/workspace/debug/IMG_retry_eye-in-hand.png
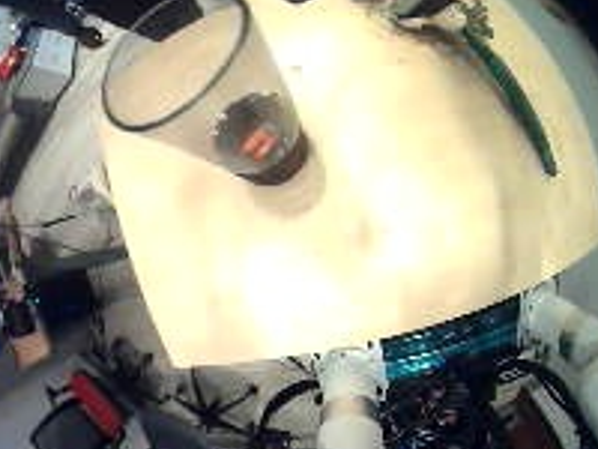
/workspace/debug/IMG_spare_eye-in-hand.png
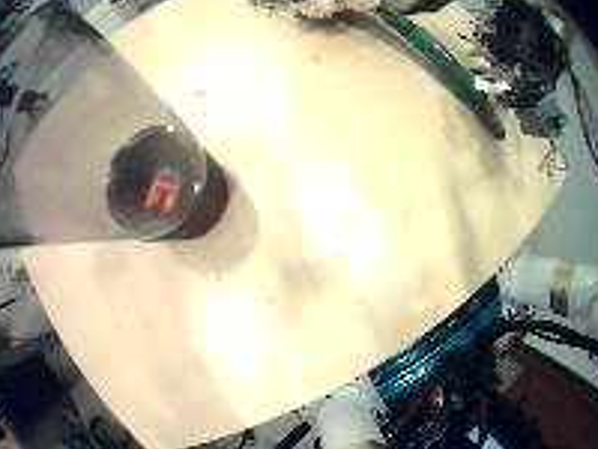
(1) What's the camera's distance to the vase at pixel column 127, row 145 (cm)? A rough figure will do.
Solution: 9 centimetres
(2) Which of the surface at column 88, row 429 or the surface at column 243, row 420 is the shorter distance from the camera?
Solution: the surface at column 243, row 420
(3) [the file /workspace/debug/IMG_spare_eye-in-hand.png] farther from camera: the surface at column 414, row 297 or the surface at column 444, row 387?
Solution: the surface at column 444, row 387
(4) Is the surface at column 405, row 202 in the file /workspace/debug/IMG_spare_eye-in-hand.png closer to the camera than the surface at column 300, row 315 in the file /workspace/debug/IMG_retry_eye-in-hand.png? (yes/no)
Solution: yes
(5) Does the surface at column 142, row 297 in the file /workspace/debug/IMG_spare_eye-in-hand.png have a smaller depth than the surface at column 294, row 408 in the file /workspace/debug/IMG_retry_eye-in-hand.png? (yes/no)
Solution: yes
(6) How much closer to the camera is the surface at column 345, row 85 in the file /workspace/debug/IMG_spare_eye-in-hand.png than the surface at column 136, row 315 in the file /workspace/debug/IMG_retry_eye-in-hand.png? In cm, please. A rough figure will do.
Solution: 90 centimetres
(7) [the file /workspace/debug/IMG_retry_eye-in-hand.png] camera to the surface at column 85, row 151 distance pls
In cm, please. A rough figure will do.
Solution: 111 centimetres
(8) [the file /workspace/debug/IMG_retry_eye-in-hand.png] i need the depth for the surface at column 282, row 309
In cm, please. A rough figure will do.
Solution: 36 centimetres
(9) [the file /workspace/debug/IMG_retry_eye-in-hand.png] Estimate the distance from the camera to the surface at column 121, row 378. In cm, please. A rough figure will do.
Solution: 124 centimetres
